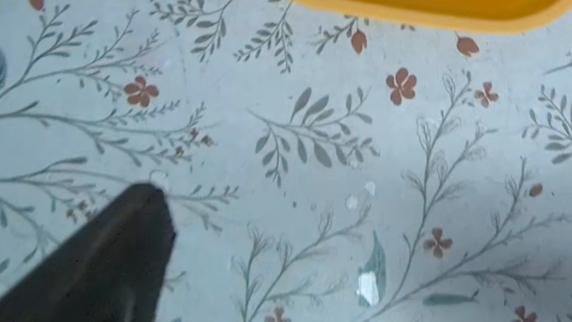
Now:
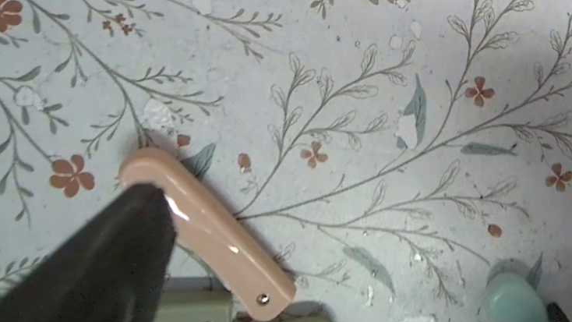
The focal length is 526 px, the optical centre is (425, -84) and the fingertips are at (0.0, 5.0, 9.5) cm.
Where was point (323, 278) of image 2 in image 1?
out of view
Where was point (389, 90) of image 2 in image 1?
[348, 250]
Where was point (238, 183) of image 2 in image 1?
out of view
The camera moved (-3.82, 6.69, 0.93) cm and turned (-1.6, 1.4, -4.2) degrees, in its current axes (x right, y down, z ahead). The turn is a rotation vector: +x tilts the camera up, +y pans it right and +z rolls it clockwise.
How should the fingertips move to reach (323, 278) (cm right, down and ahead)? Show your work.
Match in image 1: out of view, so can't triangulate
Estimated depth: about 25.8 cm
Right of the camera: about -5.0 cm
Down from the camera: about 16.7 cm
Offset = (right, down, depth) - fingertips = (-5.0, 16.7, 25.8) - (0.0, 5.0, 9.5) = (-5.0, 11.7, 16.3) cm
Between the fingers? no
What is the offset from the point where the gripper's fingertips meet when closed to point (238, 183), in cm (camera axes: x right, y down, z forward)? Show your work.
Match in image 1: out of view, so can't triangulate
Estimated depth: about 25.1 cm
Right of the camera: about -8.9 cm
Down from the camera: about 11.9 cm
Offset = (right, down, depth) - fingertips = (-8.9, 11.9, 25.1) - (0.0, 5.0, 9.5) = (-8.9, 6.9, 15.6) cm
Between the fingers? no
